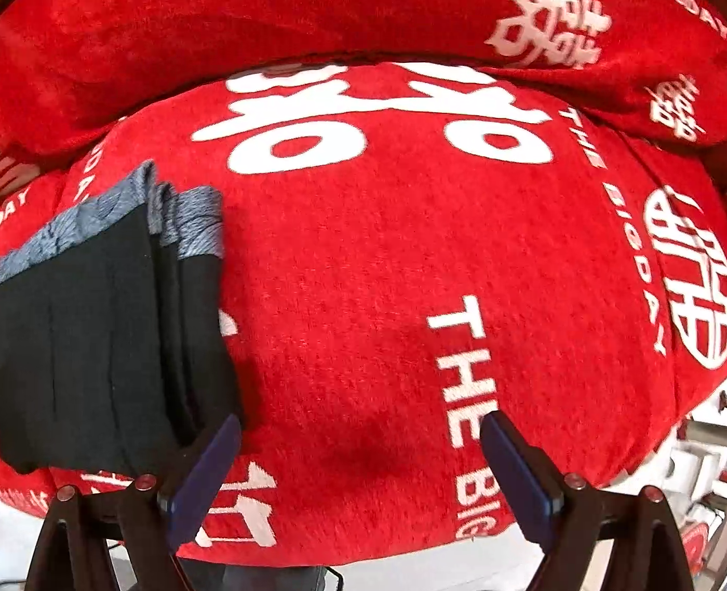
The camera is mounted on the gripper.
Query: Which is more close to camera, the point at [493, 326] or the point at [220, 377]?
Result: Between the point at [220, 377] and the point at [493, 326], the nearer to the camera turns out to be the point at [220, 377].
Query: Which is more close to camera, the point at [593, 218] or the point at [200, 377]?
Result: Between the point at [200, 377] and the point at [593, 218], the nearer to the camera turns out to be the point at [200, 377].
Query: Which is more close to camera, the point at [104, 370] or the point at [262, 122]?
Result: Between the point at [262, 122] and the point at [104, 370], the nearer to the camera turns out to be the point at [104, 370].
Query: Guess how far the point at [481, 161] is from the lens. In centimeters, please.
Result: The point at [481, 161] sits 26.2 cm from the camera.
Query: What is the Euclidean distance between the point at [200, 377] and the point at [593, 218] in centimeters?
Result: The segment joining the point at [200, 377] and the point at [593, 218] has a length of 36.4 cm.
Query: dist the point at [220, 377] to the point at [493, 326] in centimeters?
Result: The direct distance between the point at [220, 377] and the point at [493, 326] works out to 18.7 cm.
